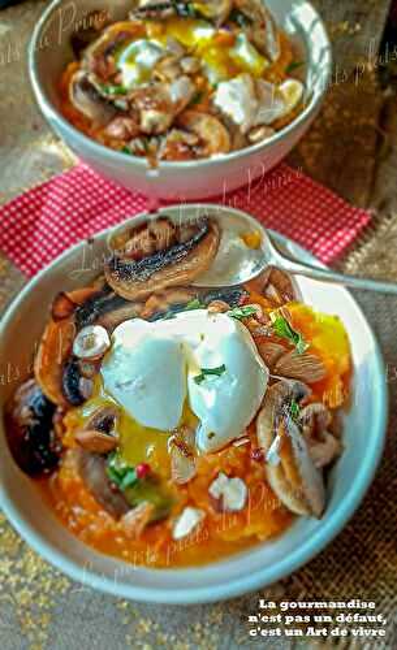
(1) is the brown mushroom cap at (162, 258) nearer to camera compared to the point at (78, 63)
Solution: yep
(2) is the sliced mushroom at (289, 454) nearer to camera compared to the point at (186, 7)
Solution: yep
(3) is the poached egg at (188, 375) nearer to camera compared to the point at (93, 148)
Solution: yep
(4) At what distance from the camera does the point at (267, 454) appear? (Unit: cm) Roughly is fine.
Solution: 51 centimetres
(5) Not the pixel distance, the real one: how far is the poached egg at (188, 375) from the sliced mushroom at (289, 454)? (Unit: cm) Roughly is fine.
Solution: 9 centimetres
